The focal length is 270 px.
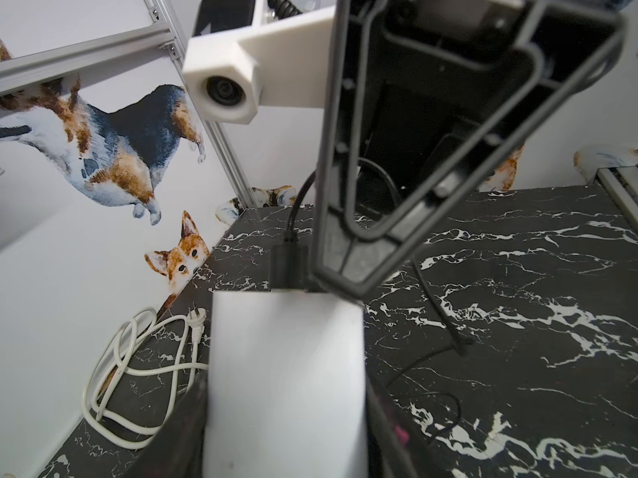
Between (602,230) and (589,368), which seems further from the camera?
(602,230)

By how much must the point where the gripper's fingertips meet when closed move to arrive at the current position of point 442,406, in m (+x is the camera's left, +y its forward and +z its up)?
(-0.136, 0.200, -0.113)

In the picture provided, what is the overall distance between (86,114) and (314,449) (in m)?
0.583

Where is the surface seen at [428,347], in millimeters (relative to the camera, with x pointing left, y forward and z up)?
(-129, 344, -122)

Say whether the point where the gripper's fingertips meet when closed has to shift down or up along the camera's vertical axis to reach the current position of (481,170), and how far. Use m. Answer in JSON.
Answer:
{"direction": "up", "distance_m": 0.063}

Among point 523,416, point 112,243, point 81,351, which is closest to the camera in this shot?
point 523,416

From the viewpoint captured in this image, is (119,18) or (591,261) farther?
(119,18)

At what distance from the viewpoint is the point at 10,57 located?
322 millimetres

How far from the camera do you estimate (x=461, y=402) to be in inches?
11.62

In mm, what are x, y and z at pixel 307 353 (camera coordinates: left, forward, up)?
(4, 72, -28)

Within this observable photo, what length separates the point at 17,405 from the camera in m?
0.331

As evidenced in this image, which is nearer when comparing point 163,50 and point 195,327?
point 195,327

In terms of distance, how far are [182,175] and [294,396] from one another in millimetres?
634

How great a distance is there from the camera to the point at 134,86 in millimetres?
487

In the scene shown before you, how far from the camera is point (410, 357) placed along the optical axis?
33.9 centimetres

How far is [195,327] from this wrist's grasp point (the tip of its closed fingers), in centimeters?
40.6

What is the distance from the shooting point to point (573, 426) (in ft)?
0.872

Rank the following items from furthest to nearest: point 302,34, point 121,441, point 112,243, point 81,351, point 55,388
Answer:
point 112,243
point 81,351
point 55,388
point 121,441
point 302,34

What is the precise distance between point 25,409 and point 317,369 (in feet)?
1.748

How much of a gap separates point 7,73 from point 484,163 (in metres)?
0.542

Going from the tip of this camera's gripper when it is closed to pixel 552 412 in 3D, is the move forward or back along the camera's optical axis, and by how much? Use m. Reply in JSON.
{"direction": "forward", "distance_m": 0.180}

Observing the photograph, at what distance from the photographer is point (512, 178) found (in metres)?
0.540

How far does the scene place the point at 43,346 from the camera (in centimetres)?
35.8

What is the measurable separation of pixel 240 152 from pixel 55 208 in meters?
0.417

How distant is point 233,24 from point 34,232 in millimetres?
469

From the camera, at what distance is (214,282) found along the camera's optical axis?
542mm

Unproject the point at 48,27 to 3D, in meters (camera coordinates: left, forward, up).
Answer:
(0.420, 0.361, 0.309)
